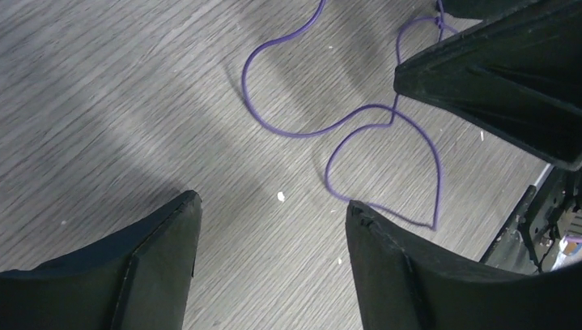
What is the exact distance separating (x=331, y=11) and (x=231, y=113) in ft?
0.251

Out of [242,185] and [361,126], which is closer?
[242,185]

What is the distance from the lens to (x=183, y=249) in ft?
0.381

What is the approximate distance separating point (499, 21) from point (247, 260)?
0.149 metres

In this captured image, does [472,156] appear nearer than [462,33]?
No

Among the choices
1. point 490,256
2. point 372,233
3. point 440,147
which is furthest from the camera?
point 490,256

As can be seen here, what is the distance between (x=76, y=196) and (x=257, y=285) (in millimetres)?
97

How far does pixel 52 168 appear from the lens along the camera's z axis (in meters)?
0.123

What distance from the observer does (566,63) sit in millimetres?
126

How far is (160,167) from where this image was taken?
0.475 feet

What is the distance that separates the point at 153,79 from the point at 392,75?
0.456 ft

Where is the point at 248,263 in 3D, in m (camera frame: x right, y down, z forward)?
(-0.022, 0.050, 0.176)

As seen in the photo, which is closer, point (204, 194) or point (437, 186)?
point (204, 194)

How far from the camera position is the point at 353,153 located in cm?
20.4

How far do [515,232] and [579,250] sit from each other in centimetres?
15.6

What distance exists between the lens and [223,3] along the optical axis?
0.487 feet

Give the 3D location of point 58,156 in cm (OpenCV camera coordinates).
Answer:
(-8.5, -0.3, 12.4)

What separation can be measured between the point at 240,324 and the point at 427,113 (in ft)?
0.574

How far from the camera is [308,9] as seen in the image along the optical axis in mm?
173

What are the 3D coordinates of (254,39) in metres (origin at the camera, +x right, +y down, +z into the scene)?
(-0.017, -0.058, 0.159)

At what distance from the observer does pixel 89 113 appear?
12.7 centimetres

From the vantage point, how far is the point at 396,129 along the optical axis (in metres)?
0.221

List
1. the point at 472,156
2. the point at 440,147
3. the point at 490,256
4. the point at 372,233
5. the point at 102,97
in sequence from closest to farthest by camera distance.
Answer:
the point at 372,233
the point at 102,97
the point at 440,147
the point at 472,156
the point at 490,256
